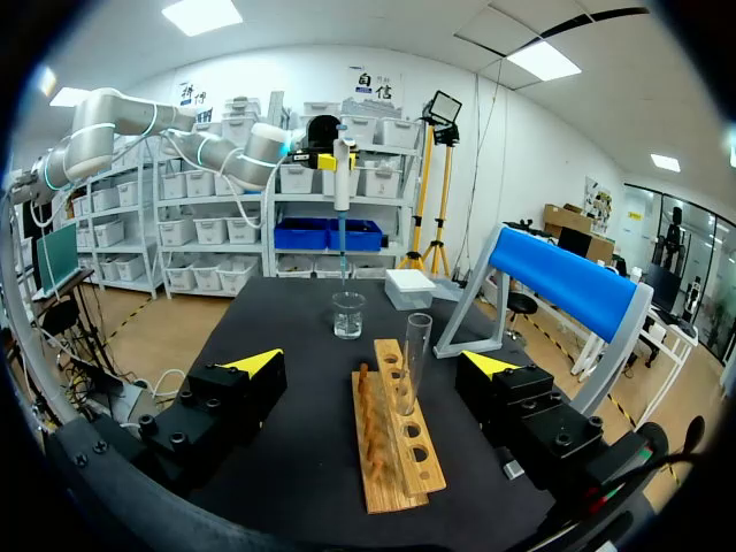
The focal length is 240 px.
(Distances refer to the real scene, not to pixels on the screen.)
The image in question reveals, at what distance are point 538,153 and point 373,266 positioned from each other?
8.799ft

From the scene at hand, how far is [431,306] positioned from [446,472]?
46.9cm

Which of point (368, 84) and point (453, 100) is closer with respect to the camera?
point (453, 100)

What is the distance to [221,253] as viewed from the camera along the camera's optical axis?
6.936 feet

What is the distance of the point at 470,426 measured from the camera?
288mm

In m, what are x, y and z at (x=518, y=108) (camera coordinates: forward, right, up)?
(2.166, 1.843, 2.043)

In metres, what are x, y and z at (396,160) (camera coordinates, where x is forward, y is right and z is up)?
(1.633, 0.167, 0.790)

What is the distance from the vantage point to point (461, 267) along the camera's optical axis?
2768 mm

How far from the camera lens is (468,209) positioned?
2.52 metres

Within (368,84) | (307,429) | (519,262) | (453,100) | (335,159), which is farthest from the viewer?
(368,84)

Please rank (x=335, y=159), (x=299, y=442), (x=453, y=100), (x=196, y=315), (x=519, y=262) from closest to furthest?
1. (x=299, y=442)
2. (x=519, y=262)
3. (x=335, y=159)
4. (x=453, y=100)
5. (x=196, y=315)

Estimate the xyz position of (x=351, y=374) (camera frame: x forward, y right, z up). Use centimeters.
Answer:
(39.6, -3.8, -18.3)

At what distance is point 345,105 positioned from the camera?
1958 mm

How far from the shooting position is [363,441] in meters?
0.26

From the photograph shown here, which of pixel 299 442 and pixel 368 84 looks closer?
pixel 299 442

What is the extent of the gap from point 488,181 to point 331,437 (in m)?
2.89

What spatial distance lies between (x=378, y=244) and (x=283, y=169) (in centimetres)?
94.9

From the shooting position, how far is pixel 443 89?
200.6cm

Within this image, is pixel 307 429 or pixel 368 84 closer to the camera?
pixel 307 429

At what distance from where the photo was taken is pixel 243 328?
477 millimetres

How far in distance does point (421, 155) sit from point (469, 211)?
107.9cm

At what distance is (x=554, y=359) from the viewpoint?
58.13 inches

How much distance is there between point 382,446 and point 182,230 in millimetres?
2287
